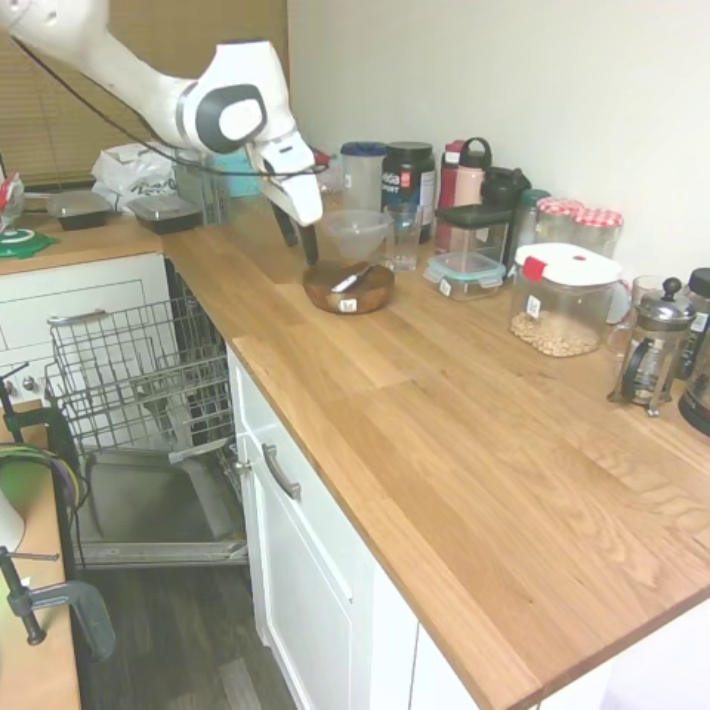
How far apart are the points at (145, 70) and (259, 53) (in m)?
0.159
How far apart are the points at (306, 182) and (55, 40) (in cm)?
35.7
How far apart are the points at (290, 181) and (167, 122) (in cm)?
18.7
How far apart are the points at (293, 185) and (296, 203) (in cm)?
2.6
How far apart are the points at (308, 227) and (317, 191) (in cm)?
7.8
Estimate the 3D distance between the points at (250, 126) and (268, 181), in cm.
15.7
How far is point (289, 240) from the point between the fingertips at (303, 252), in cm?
4.3
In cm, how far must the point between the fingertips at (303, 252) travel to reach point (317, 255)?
5.0
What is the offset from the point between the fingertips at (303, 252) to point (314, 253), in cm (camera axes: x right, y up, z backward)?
2.0, -1.1, 4.7
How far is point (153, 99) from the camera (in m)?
0.810
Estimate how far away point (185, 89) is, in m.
0.776
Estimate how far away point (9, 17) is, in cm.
57.9
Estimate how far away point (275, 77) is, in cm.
80.7
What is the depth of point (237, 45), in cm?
77.0
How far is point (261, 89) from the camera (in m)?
0.799
